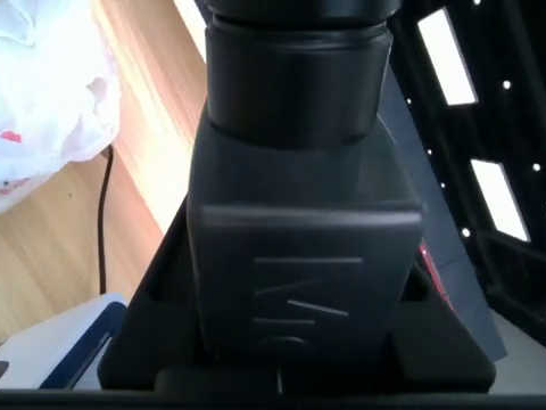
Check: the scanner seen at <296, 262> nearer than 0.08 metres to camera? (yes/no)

yes

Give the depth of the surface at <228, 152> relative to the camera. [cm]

It's roughly 6.6 centimetres from the lens.

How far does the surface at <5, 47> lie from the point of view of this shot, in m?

Roughly 0.279 metres.

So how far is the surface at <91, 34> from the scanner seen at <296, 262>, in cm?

Roughly 35.3 centimetres in a straight line.

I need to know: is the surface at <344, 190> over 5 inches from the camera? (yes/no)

no

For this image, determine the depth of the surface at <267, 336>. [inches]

2.8 inches, roughly.

